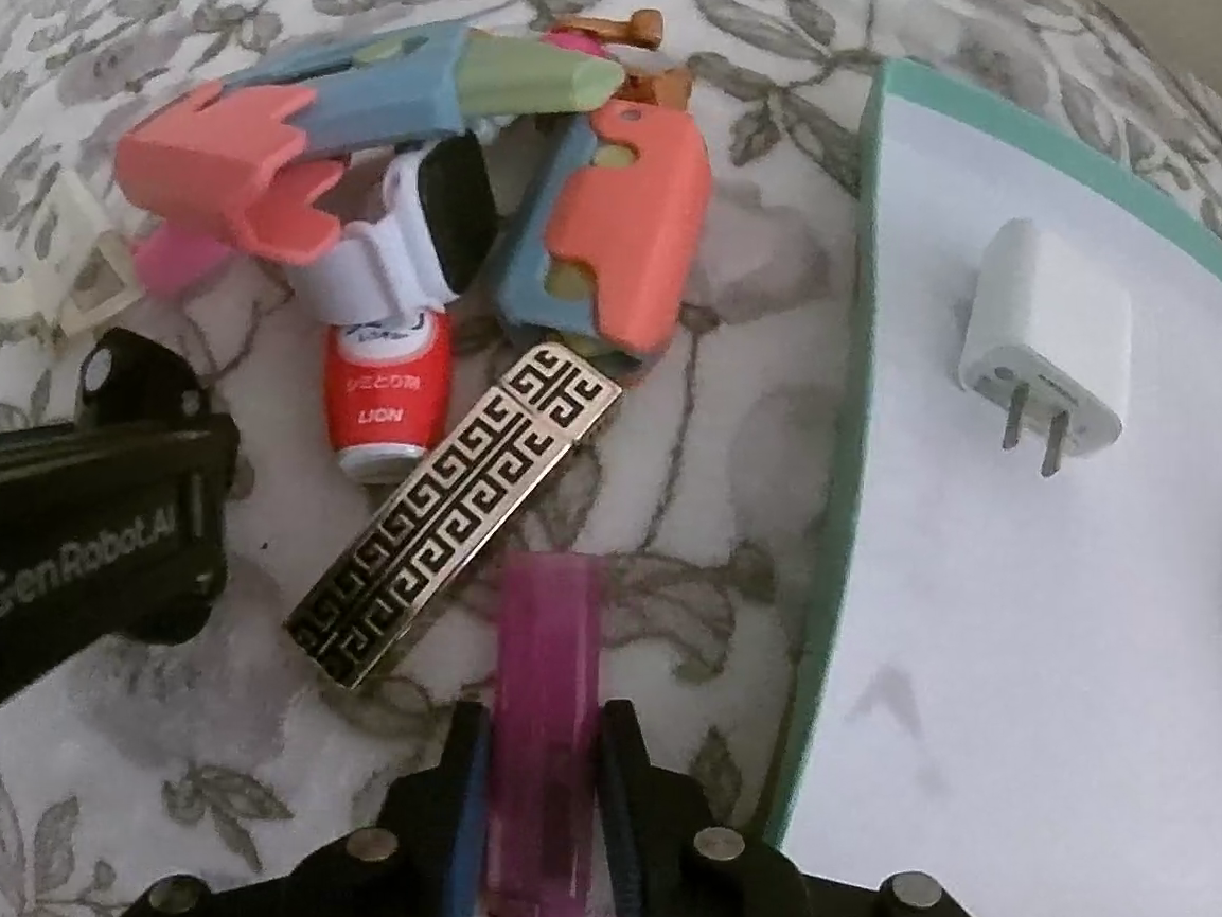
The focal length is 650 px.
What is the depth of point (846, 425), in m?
0.123
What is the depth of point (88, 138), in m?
0.181
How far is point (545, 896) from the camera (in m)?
0.106
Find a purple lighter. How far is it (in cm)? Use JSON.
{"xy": [551, 595], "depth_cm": 12.3}
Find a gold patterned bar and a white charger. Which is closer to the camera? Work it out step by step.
Gold patterned bar: at (551, 398), depth: about 12.4 cm
White charger: at (1045, 350), depth: about 10.1 cm
Depths: 10.1 < 12.4
Closer to the camera: white charger
